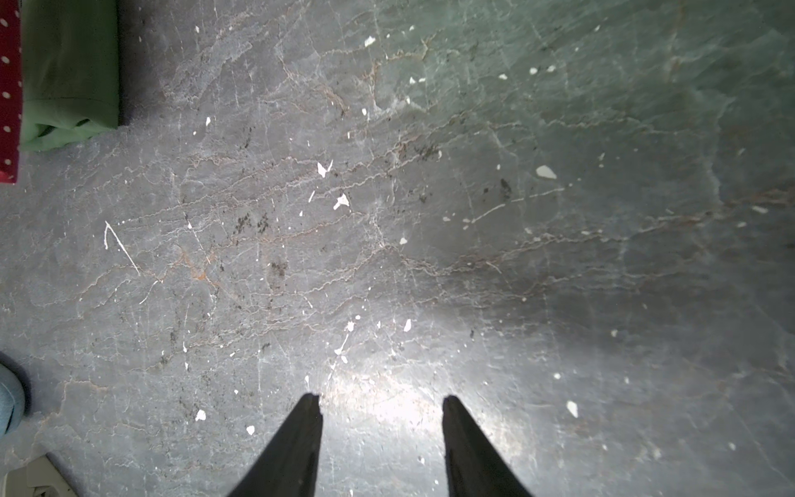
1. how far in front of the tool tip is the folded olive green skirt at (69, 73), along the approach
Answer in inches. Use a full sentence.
Looking down the gripper's axis, the fingertips are behind the folded olive green skirt at (69, 73) by 7.6 inches.
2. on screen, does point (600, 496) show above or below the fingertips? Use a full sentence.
Point (600, 496) appears below the fingertips in the picture.
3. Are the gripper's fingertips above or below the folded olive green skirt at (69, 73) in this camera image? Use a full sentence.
In the camera image, the gripper's fingertips are below the folded olive green skirt at (69, 73).
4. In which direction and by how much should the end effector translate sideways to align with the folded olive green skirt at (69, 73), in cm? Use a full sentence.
Relative to the jaws, the side-to-side position of the folded olive green skirt at (69, 73) is 25.3 centimeters to the left.
